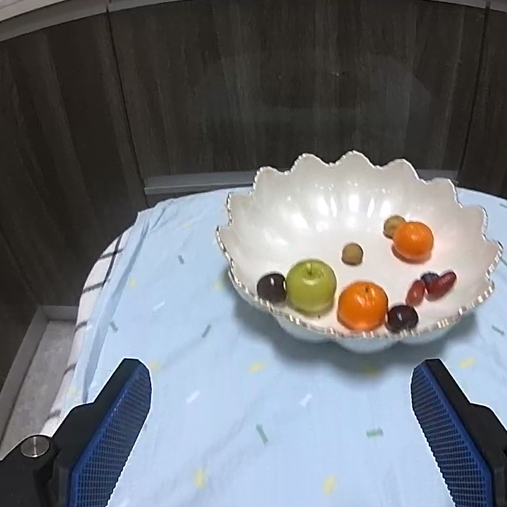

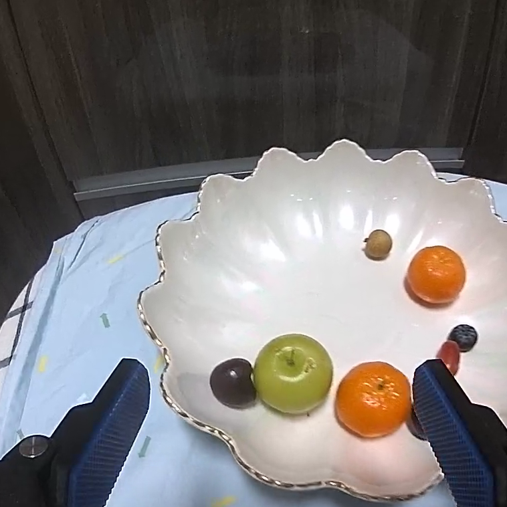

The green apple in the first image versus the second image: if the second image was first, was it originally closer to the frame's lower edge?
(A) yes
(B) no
A
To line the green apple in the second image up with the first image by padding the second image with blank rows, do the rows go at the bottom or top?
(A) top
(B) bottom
B
